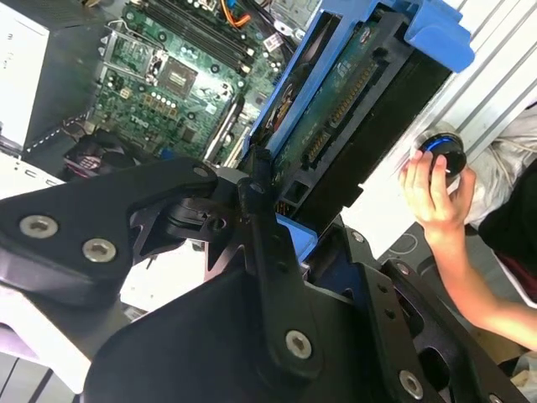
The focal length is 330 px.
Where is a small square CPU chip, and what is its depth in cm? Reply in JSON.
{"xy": [178, 77], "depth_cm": 44.1}
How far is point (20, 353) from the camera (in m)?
0.071
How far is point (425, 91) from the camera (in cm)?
9.9
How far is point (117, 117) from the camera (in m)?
0.473
